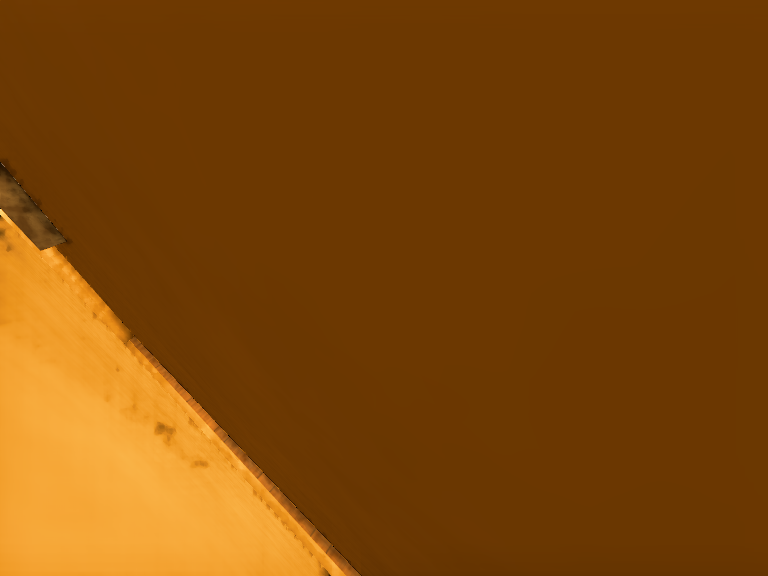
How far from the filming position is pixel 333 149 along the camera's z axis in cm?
6.4

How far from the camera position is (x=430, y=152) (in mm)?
51

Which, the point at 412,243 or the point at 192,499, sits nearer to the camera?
the point at 412,243

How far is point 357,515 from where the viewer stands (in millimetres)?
365

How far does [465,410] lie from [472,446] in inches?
0.76

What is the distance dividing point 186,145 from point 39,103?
0.621 feet

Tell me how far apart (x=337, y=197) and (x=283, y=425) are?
32.0 cm

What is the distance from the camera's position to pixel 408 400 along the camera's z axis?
0.108 metres

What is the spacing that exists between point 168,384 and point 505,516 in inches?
122.89

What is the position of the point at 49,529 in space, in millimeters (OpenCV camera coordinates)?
(-116, 84, 102)

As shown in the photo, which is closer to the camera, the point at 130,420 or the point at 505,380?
the point at 505,380

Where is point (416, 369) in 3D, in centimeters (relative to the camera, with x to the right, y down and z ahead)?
(1.0, 2.6, 9.3)

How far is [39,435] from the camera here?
0.146 meters

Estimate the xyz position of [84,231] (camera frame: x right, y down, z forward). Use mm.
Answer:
(-450, -85, 442)

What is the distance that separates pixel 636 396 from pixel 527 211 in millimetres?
40

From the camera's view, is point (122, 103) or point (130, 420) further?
point (130, 420)

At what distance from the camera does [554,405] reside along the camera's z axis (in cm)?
6.6

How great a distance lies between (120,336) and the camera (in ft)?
8.988

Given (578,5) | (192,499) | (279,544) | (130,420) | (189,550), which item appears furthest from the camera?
(279,544)

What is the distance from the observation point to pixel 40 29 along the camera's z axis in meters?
0.123

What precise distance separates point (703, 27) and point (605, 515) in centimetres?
10.1

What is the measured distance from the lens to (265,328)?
6.50 inches

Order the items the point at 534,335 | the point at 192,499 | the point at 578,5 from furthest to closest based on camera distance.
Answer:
the point at 192,499 > the point at 534,335 > the point at 578,5
